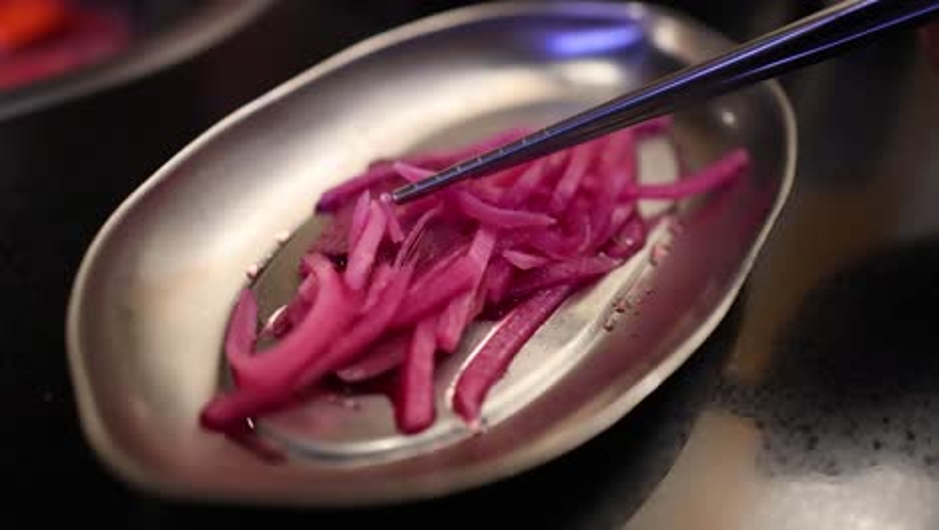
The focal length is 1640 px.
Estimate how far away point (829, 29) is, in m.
0.294
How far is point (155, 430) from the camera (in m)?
0.281
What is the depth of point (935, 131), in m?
0.381
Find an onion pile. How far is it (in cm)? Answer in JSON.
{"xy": [446, 276], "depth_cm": 30.6}
